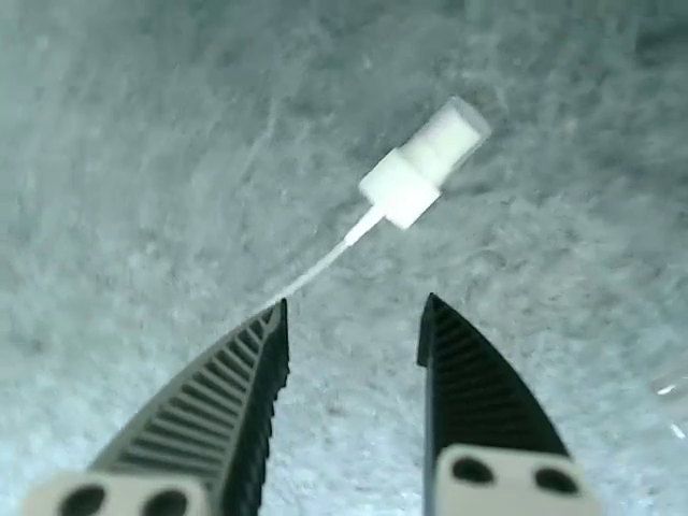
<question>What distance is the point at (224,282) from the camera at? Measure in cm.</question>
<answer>approx. 21.9 centimetres</answer>
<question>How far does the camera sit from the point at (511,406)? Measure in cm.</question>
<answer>approx. 9.0 centimetres</answer>
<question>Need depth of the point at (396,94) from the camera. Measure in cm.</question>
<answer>approx. 17.8 centimetres</answer>
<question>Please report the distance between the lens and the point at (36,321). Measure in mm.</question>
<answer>approx. 246 millimetres</answer>
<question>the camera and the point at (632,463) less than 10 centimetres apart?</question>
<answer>no</answer>
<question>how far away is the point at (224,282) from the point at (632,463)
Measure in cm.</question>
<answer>approx. 20.5 centimetres</answer>
